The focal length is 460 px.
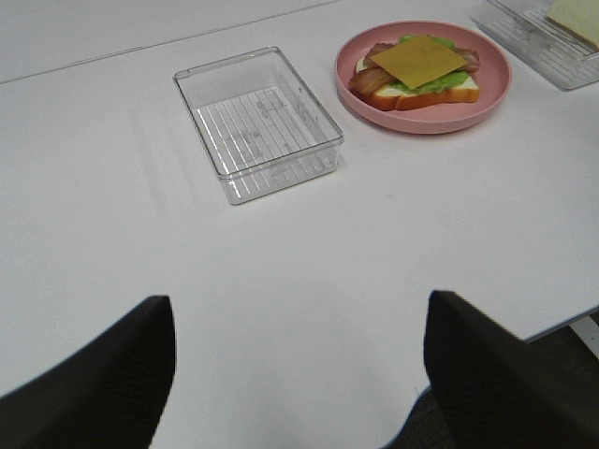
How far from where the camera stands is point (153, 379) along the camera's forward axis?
0.104 meters

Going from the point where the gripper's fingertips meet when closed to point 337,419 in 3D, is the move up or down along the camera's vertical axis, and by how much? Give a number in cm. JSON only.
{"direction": "down", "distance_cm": 12.3}

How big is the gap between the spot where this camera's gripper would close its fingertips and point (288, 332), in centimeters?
26.9

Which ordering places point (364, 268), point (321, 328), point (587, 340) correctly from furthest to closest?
point (587, 340) > point (364, 268) > point (321, 328)

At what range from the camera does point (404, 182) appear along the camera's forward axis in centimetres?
48.2

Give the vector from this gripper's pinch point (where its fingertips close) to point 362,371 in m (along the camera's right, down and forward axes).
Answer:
(0.050, 0.097, 0.235)

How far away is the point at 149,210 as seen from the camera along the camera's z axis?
18.57 inches

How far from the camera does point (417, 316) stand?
0.384m

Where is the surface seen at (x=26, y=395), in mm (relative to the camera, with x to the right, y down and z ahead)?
(-43, 30, 74)

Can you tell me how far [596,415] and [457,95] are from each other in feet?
1.729

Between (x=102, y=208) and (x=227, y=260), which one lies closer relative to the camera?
(x=227, y=260)

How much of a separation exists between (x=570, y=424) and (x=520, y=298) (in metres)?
0.364

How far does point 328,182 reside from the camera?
1.596 feet

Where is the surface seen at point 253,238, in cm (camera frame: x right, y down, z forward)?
(-4.3, 3.3, 44.3)

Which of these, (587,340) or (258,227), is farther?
(587,340)

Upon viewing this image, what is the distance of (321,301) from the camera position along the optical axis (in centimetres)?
39.7

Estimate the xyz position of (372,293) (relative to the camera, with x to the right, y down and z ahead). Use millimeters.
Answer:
(65, 77, 400)

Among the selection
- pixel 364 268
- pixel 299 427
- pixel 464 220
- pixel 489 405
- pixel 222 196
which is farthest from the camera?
pixel 222 196

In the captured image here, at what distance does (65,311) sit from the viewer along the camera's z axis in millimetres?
400

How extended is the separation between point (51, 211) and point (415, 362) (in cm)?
37.8

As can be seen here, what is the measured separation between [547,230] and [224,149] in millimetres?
342

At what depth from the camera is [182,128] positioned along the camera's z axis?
0.552 metres

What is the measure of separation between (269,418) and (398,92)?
379 mm

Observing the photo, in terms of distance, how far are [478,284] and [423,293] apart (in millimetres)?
49

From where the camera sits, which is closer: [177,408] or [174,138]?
[177,408]

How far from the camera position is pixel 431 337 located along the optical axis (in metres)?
0.115

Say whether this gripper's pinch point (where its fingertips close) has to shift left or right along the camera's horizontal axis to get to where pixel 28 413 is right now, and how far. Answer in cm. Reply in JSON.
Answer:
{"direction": "left", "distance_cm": 3.9}
